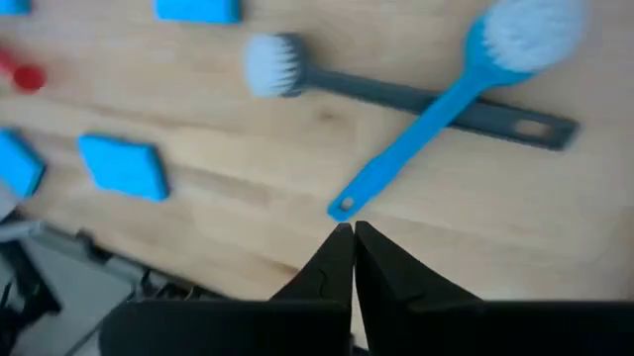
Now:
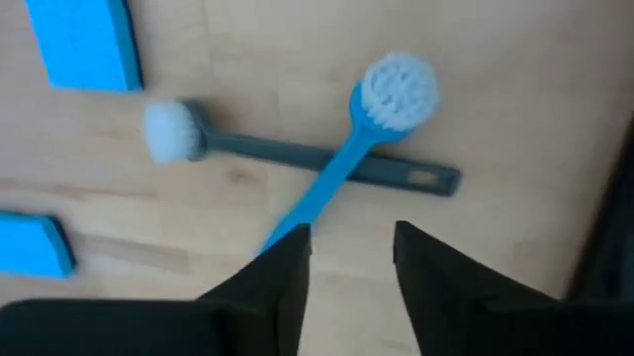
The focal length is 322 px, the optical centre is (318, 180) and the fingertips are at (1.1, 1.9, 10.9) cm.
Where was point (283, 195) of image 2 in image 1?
[374, 138]
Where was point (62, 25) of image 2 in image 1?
out of view
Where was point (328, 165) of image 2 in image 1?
[429, 109]
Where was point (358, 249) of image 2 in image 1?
[443, 199]
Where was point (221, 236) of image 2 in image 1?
[303, 176]
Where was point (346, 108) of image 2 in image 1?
[459, 47]
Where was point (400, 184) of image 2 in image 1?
[505, 134]
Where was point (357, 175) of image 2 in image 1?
[459, 121]
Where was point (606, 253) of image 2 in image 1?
out of view
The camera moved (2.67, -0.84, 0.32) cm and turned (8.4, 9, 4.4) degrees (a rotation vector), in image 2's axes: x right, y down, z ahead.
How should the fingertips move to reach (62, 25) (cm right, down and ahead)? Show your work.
Same point in image 1: out of view, so can't triangulate
Depth ~ 20.8 cm
Right of the camera ~ -16.7 cm
Down from the camera ~ -10.2 cm
Offset = (right, down, depth) - fingertips = (-16.7, -10.2, 20.8) - (1.1, 1.9, 10.9) = (-17.8, -12.1, 9.9) cm
Between the fingers? no
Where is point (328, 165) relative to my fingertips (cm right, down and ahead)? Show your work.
Same point in image 1: (429, 109)
Lens distortion: small
Corrected for the turn = (429, 109) rotated by (-8.4, -9, -4.4) degrees = (369, 153)
Disparity in x = 369 - 328 = 41 px
Pixels from centre = 369 - 318 = 51 px
Depth = (focal length * move right - pixels from centre * move ahead) / disparity = (322 * 2.67 - 51 * 0.32) / 41 = (859.74 - 16.32) / 41 = 843.42 / 41 = 20.6 cm
Right of the camera = (x - centre x) * depth / focal length = (328 - 318) * 20.6 / 322 = 0.6 cm
Down from the camera = (y - centre y) * depth / focal length = (165 - 180) * 20.6 / 322 = -1.0 cm
Offset = (right, down, depth) - fingertips = (0.6, -1.0, 20.6) - (1.1, 1.9, 10.9) = (-0.5, -2.9, 9.7) cm
Between the fingers? no
